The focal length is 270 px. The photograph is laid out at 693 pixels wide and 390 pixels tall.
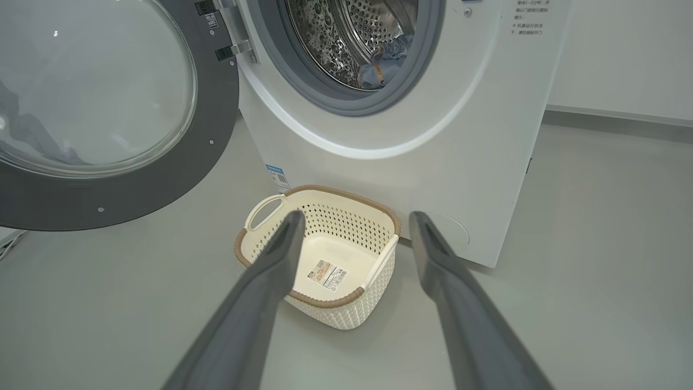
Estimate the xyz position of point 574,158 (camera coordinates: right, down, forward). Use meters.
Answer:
(0.666, -0.162, 0.753)

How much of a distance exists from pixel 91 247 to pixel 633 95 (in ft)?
5.460

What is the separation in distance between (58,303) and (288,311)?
2.115 ft

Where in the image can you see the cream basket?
(373,303)

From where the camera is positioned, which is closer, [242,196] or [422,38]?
[422,38]

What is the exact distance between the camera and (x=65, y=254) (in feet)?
2.629

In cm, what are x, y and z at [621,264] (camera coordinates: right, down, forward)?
(54.8, 10.1, 50.2)

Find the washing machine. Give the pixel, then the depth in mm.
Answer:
[460,140], 381 mm

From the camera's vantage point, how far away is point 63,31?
1.018 ft

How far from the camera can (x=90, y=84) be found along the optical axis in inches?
13.70

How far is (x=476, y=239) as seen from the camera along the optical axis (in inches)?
19.23

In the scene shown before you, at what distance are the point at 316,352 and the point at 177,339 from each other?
0.987 ft

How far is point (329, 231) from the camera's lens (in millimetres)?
656

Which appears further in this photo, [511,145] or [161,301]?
[161,301]

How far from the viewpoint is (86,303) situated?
0.646 meters

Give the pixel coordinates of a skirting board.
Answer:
[616, 122]

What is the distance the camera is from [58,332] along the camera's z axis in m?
0.593

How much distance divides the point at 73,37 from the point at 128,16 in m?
0.075

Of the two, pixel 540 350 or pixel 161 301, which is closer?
pixel 540 350

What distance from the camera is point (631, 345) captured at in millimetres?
402
